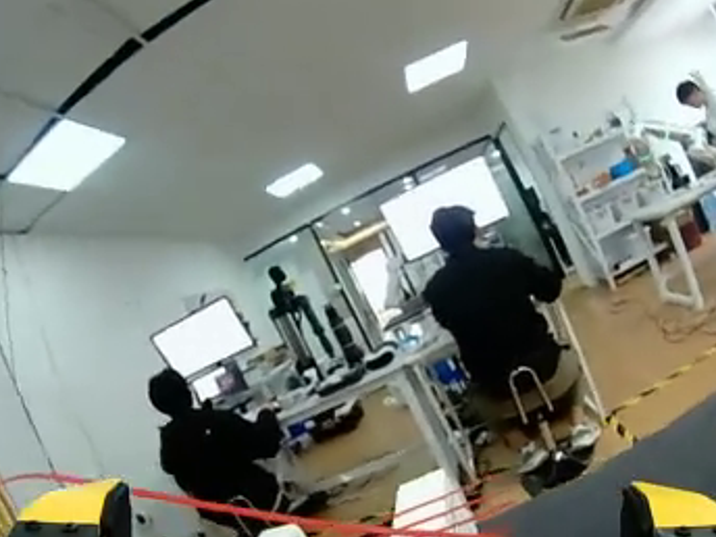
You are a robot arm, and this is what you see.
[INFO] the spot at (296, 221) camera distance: 5.73 m.
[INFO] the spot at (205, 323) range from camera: 2.52 m.
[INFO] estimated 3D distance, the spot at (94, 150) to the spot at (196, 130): 0.78 m.
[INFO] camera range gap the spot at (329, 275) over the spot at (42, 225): 3.19 m.
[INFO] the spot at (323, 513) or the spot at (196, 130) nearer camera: The spot at (323, 513).
